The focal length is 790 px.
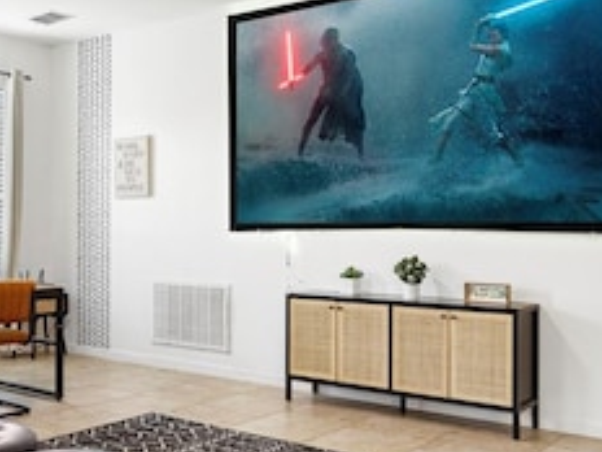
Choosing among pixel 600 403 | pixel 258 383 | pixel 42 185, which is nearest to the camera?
pixel 600 403

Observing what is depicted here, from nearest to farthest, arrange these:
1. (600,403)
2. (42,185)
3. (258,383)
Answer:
(600,403) < (258,383) < (42,185)

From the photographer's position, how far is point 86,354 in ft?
23.4

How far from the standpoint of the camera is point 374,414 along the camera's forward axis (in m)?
5.08

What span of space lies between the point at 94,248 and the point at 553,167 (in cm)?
418

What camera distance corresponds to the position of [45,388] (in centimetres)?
555

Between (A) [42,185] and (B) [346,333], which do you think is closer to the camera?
(B) [346,333]

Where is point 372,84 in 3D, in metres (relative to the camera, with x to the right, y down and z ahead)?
(0.46, -0.96, 5.45)

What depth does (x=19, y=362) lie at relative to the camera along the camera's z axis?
667 centimetres

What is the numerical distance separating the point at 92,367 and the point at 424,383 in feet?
9.87

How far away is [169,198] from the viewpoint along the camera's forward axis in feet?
21.7

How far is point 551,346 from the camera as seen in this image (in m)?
4.88

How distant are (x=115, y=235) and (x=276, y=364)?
80.4 inches

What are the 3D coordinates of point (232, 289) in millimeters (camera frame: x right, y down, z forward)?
(-569, 506, 6232)

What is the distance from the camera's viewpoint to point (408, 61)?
5308 millimetres

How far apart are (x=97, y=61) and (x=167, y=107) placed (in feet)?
3.39

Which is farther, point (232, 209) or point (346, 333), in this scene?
point (232, 209)

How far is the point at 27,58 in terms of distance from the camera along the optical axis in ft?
23.6

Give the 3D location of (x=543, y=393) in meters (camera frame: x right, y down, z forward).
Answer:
(1.42, 1.00, 4.90)

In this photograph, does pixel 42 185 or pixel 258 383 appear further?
pixel 42 185

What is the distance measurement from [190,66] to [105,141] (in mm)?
1181

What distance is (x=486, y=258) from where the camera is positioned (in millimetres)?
5115

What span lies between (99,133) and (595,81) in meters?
4.25
